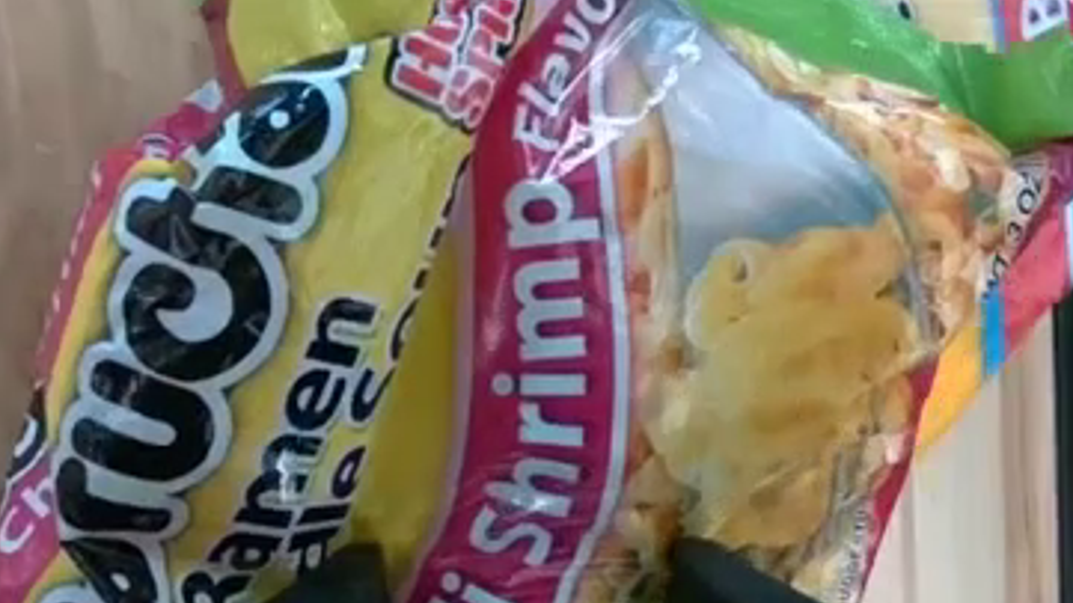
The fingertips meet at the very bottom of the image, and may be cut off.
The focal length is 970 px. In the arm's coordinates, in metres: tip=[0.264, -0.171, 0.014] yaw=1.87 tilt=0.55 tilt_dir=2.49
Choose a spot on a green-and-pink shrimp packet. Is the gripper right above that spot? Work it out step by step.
Green-and-pink shrimp packet: pixel (447, 381)
Where the gripper would land: (514, 585)
Error right in the image ≈ -0.007 m
Error up in the image ≈ 0.023 m
Image right, in the arm's axes = (cos(yaw), sin(yaw)) = (cos(1.87), sin(1.87)) = (-0.295, 0.956)
Image up, in the arm's axes = (-sin(yaw), cos(yaw)) = (-0.956, -0.295)
Move = error right * image right + error up * image up = -0.007 * (-0.295, 0.956) + 0.023 * (-0.956, -0.295) = (-0.020, -0.013) m
Goal = tip + move = (0.264, -0.171) + (-0.020, -0.013) = (0.244, -0.184) m
Length of the move = sqrt((-0.020)^2 + (-0.013)^2) = 0.024 m
Lined up (within 0.02 m)? 0.024 >= 0.02, so no
